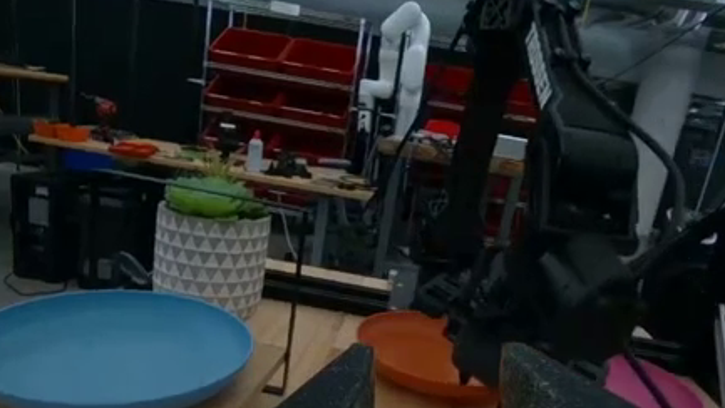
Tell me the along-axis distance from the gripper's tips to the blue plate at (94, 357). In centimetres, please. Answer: 29.8 cm from the fingertips.
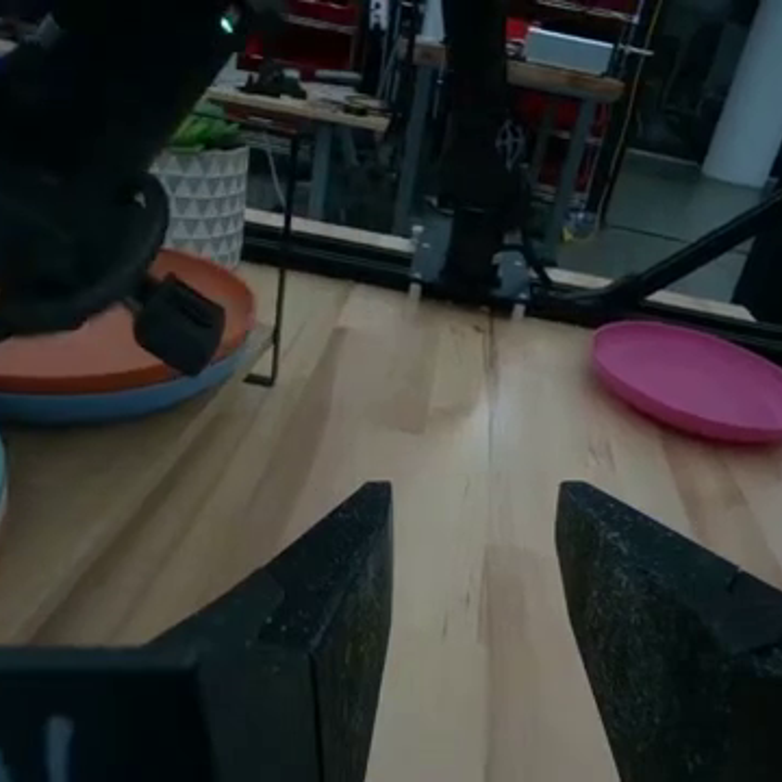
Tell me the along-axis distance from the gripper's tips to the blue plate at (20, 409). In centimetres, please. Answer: 22.2 cm from the fingertips.
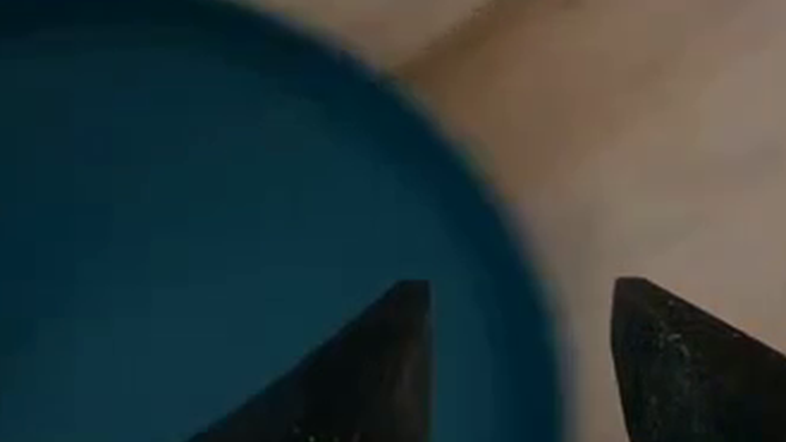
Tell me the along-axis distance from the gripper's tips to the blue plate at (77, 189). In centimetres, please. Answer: 6.9 cm from the fingertips.
